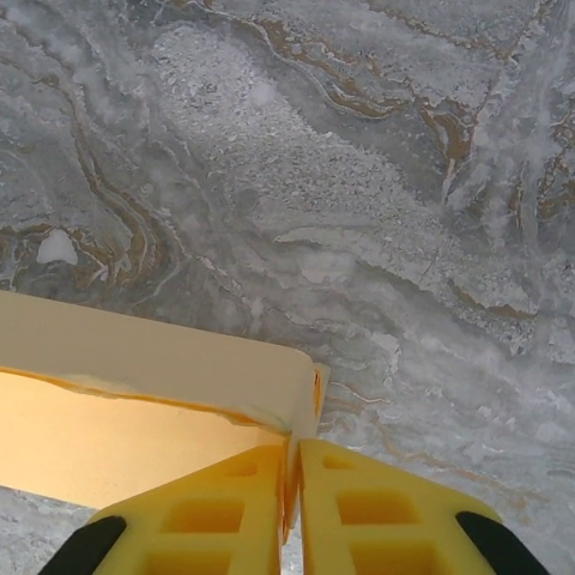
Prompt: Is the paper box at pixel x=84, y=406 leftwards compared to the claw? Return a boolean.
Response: true

